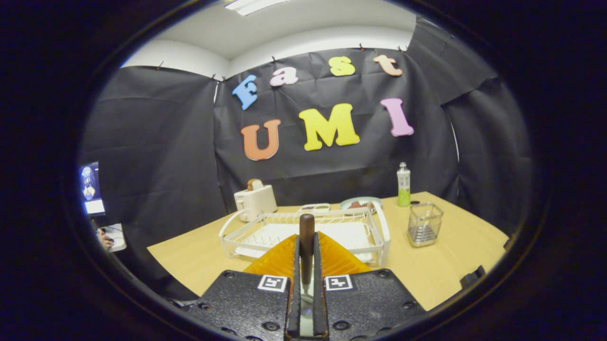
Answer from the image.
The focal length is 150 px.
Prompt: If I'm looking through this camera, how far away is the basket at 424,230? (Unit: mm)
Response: From the lens, the basket at 424,230 is about 268 mm away.

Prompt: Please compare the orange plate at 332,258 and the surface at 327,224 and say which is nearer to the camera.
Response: Between the surface at 327,224 and the orange plate at 332,258, the nearer to the camera turns out to be the orange plate at 332,258.

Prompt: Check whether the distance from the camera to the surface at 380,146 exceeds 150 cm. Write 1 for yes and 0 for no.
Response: 0

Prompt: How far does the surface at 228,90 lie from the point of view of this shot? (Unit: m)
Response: In this image, the depth of the surface at 228,90 is roughly 1.056 m.

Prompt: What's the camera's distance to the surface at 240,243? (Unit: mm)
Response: The surface at 240,243 appears at a camera distance of 308 mm.

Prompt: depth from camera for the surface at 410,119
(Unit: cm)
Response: The camera is separated from the surface at 410,119 by 73.2 cm.

